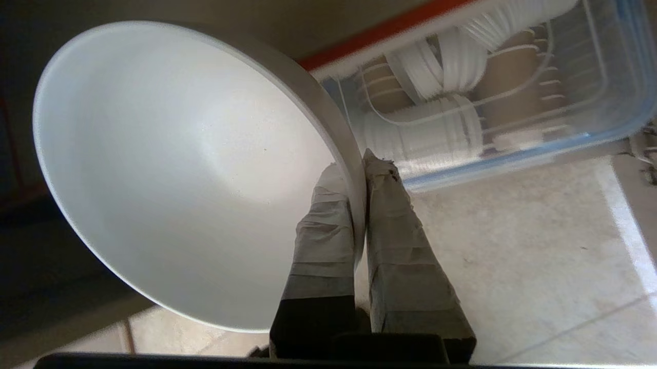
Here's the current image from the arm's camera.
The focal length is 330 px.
The nearer to the camera, of point (189, 344) and the dish at (179, 168), is the dish at (179, 168).
Checking point (296, 209) against point (596, 76), the farther from the camera turns out to be point (596, 76).
Of point (159, 278) and point (525, 308), the camera is farther from point (525, 308).
